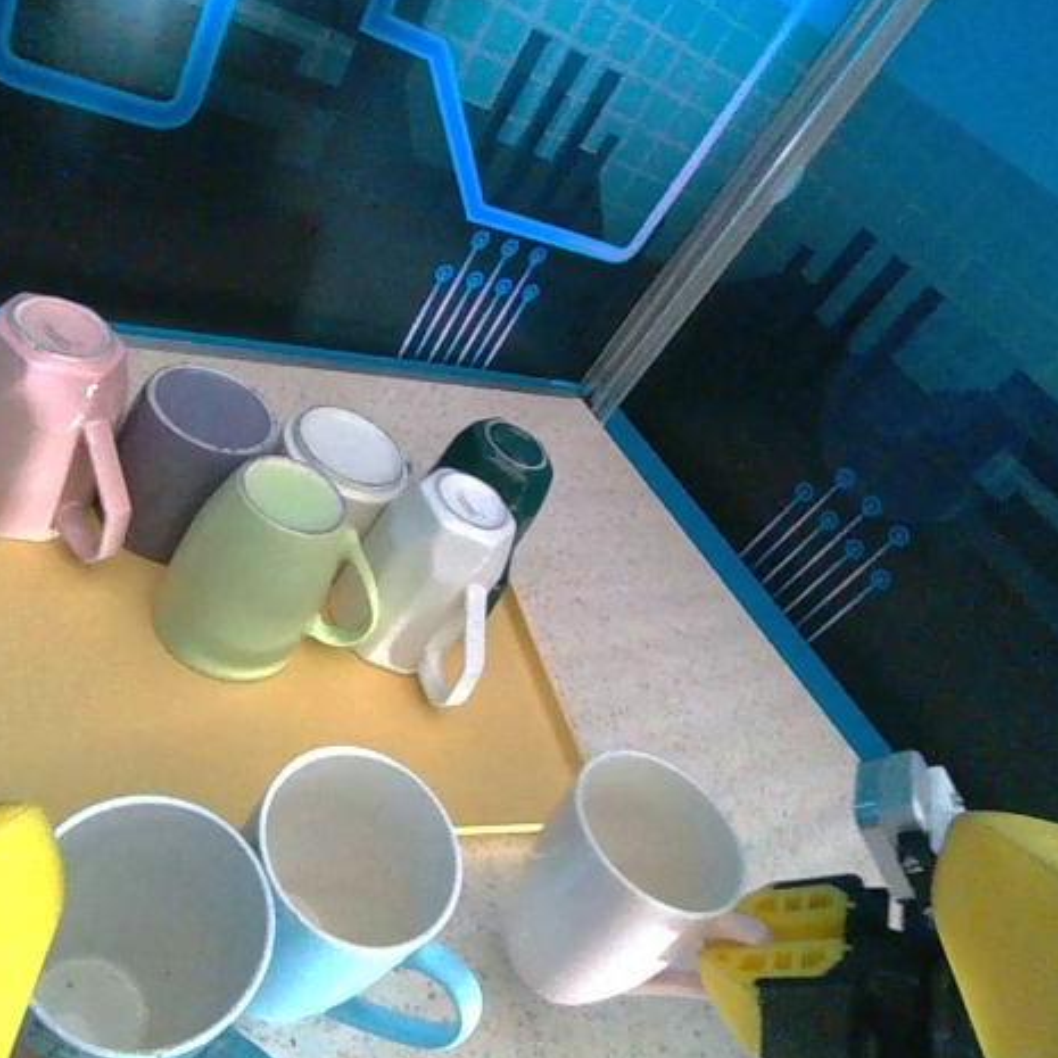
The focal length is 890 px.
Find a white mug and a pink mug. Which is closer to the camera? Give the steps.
White mug: pixel (590, 913), depth ≈ 35.2 cm
Pink mug: pixel (39, 390), depth ≈ 41.1 cm
Depths: 35.2 < 41.1
Answer: white mug
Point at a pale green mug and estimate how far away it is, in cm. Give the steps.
Position in the image: (246, 579)
Edges: (154, 615), (354, 531)
Apparent span = √((354 - 154)² + (615 - 531)²) = 217 px
Physical span ≈ 11.5 cm
Distance = focal length × physical span / apparent span = 890 × 11.5 / 217 = 47.2 cm
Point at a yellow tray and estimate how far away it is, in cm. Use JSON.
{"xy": [23, 681], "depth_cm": 41.4}
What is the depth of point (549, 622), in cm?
66.2
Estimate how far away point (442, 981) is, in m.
0.32
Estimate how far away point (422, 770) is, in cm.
50.1
